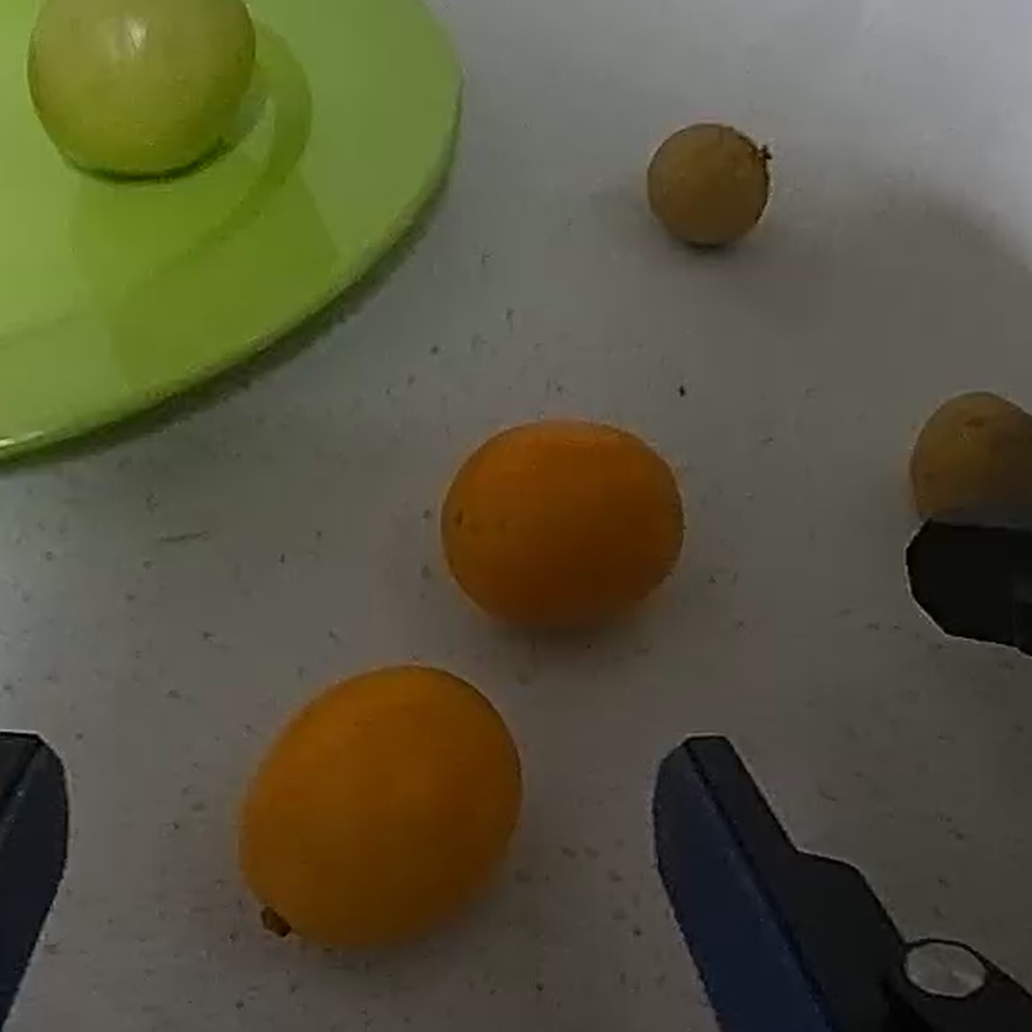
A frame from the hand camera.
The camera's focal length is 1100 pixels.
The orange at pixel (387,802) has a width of 3.1 centimeters.
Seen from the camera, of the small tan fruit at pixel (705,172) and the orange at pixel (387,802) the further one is the small tan fruit.
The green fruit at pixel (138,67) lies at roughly 21.1 centimeters from the camera.
